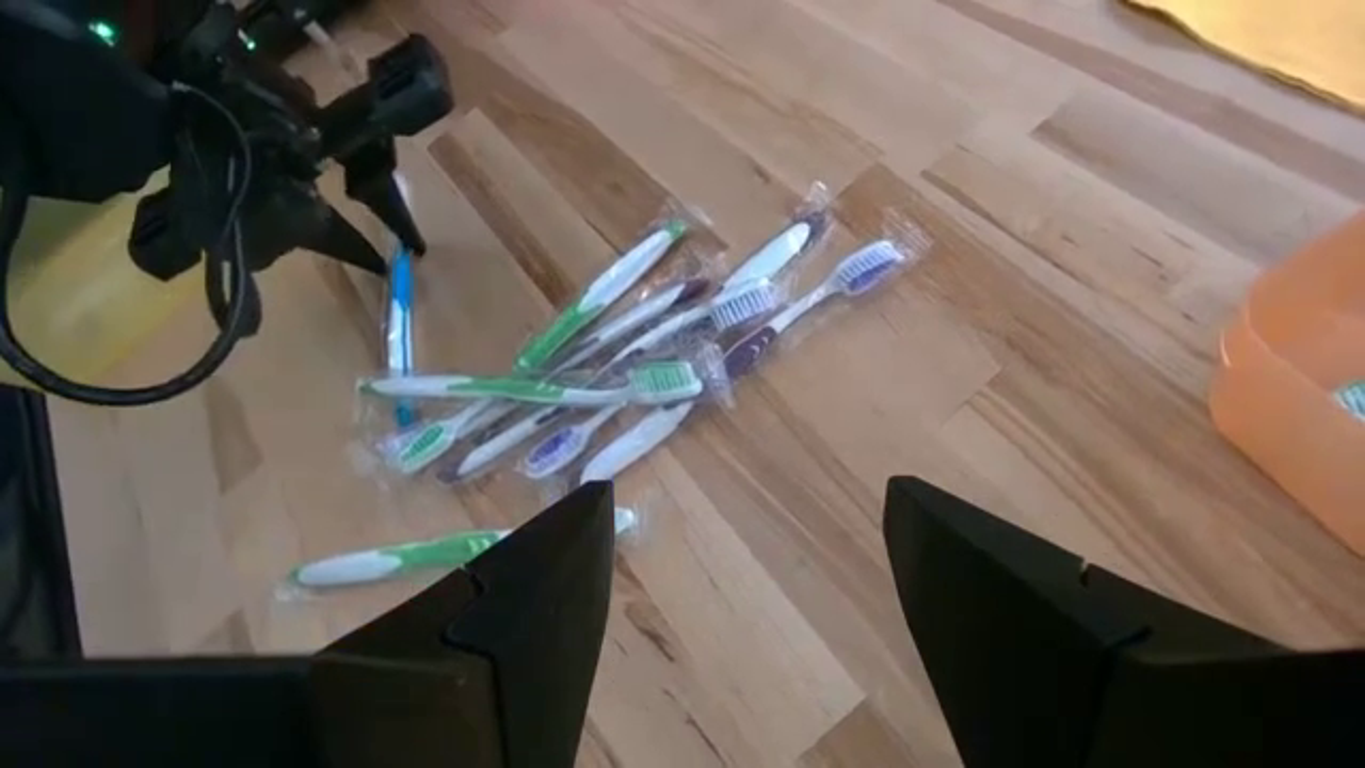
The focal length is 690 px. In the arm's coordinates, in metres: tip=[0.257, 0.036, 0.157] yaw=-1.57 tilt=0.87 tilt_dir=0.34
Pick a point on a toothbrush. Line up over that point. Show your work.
Toothbrush: at (643, 257)
Going straight down, the gripper lands at: (895, 623)
Gap right in the image ≈ -0.103 m
Gap up in the image ≈ 0.182 m
Image right, in the arm's axes = (cos(yaw), sin(yaw)) = (cos(-1.57), sin(-1.57)) = (0.001, -1.000)
Image up, in the arm's axes = (-sin(yaw), cos(yaw)) = (1.000, 0.001)
Move = gap right × image right + gap up × image up = -0.103 × (0.001, -1.000) + 0.182 × (1.000, 0.001) = (0.182, 0.103) m
Goal = tip + move = (0.257, 0.036) + (0.182, 0.103) = (0.439, 0.139) m
Distance to move = √(0.182² + 0.103²) = 0.209 m
Already lined up (within 0.02 m)? 0.209 ≥ 0.02, so no
